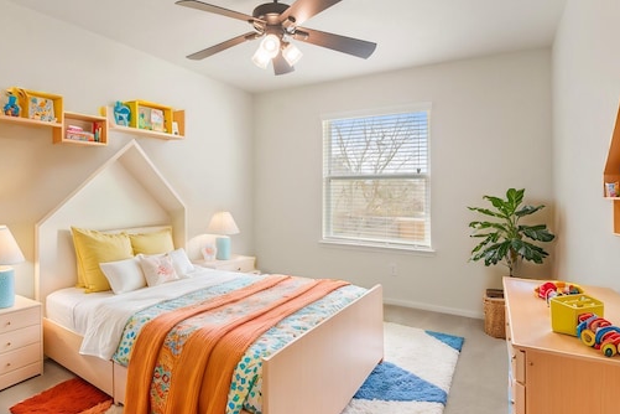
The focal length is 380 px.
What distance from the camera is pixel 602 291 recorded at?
1844 millimetres

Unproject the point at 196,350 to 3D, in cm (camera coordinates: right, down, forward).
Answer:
(-57, 70, 186)

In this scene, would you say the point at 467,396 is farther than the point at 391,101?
No

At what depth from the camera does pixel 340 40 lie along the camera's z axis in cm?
234

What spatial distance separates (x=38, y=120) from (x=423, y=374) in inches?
130

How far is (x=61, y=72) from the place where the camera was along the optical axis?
2.91 meters

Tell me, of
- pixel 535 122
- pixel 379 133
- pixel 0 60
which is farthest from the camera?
pixel 379 133

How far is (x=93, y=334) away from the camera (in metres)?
2.32

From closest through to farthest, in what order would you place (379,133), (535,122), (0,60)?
(0,60) → (535,122) → (379,133)

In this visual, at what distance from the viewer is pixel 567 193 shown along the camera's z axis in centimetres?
300

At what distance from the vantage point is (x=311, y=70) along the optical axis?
422 centimetres

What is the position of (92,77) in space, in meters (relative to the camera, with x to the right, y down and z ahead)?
(-1.89, -1.12, 3.13)

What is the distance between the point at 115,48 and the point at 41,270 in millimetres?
2016

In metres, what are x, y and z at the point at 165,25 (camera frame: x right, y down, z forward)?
(-1.20, -1.50, 3.01)

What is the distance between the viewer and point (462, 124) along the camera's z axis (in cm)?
405

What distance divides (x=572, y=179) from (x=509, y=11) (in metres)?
1.34

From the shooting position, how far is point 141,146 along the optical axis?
141 inches

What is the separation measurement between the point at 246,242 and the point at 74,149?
255 centimetres

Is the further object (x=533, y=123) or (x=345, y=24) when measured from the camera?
(x=533, y=123)

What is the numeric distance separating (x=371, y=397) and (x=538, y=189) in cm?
259

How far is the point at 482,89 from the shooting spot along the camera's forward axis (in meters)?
3.95

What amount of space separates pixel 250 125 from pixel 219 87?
0.74 m

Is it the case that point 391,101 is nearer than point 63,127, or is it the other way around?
point 63,127
